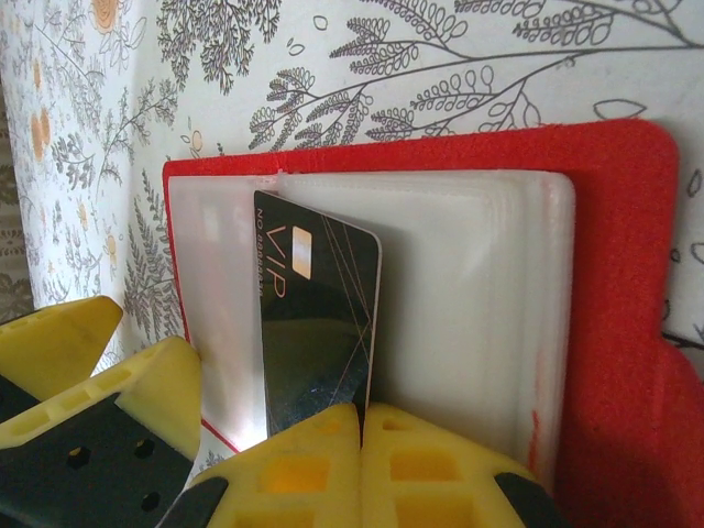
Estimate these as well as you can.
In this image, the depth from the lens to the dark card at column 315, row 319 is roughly 0.099 m.
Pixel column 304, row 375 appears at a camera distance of 0.106 m.
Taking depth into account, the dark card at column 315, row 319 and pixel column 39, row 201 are 0.403 m apart.
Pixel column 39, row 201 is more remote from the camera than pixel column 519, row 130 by 0.315 m.
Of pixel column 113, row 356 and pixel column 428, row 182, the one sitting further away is pixel column 113, row 356.
